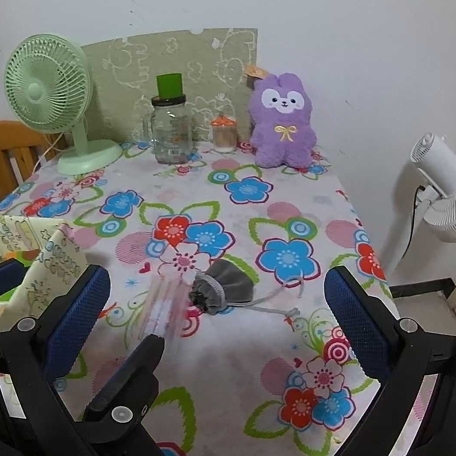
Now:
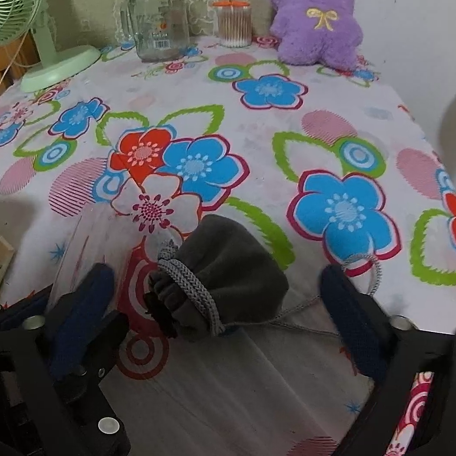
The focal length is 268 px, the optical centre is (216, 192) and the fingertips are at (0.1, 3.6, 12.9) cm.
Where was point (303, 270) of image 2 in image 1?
[263, 285]
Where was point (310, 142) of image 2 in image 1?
[270, 223]
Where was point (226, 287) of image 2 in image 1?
[229, 284]
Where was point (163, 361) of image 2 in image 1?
[197, 327]
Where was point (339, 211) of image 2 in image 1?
[284, 258]
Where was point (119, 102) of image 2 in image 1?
[149, 195]
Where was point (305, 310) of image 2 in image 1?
[264, 301]
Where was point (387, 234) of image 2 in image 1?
[312, 268]
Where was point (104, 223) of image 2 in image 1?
[158, 268]
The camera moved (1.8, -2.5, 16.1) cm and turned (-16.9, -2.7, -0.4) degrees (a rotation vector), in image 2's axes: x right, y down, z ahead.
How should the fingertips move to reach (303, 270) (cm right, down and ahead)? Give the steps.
Same point in image 1: (263, 285)
Lens distortion: too large to triangulate
Depth by eye ≈ 13.9 cm
Right of the camera ≈ 4.8 cm
Down from the camera ≈ 4.3 cm
Offset = (right, down, depth) − fingertips = (4.8, 4.3, 13.9) − (0.1, 3.6, 12.9) = (4.7, 0.7, 1.0) cm
If I closed now, would that point be between the fingertips? maybe
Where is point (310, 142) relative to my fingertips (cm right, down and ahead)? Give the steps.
Same point in image 1: (270, 223)
Lens distortion: too large to triangulate
Depth by eye ≈ 21.2 cm
Right of the camera ≈ 7.9 cm
Down from the camera ≈ -4.2 cm
Offset = (right, down, depth) − fingertips = (7.9, -4.2, 21.2) − (0.1, 3.6, 12.9) = (7.8, -7.8, 8.3) cm
If I closed now, would that point be between the fingertips? no
